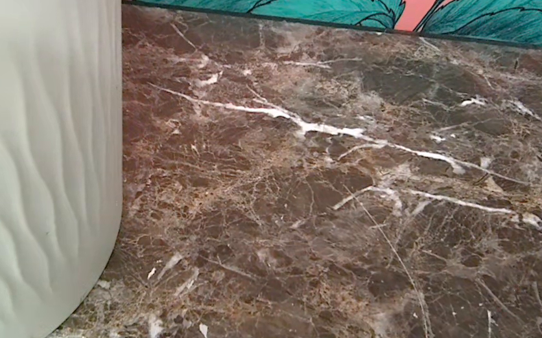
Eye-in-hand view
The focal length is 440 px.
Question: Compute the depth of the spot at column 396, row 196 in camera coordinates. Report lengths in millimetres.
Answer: 368 mm

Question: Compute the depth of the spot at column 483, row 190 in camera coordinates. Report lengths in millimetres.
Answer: 391 mm

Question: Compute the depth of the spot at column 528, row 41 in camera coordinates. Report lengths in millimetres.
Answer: 574 mm

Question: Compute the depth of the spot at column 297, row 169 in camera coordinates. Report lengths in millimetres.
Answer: 363 mm

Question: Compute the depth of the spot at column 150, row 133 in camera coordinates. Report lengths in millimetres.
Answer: 355 mm

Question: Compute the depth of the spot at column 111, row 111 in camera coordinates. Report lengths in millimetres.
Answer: 202 mm

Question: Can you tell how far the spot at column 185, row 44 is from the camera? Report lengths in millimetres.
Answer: 429 mm

